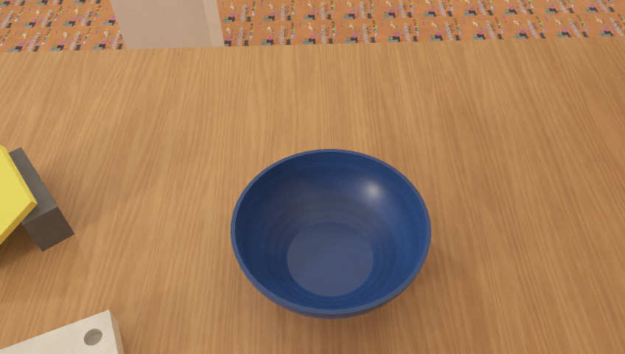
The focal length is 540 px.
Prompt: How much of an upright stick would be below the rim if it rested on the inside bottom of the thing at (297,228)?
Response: 6cm

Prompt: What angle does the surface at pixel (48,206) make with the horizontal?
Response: 1 deg

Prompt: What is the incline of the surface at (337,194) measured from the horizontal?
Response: 46 deg

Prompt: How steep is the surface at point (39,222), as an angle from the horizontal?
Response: 90 deg

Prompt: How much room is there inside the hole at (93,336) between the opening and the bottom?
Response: 1cm

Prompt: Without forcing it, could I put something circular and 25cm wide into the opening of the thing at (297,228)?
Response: No

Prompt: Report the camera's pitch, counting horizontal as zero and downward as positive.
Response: 50 deg

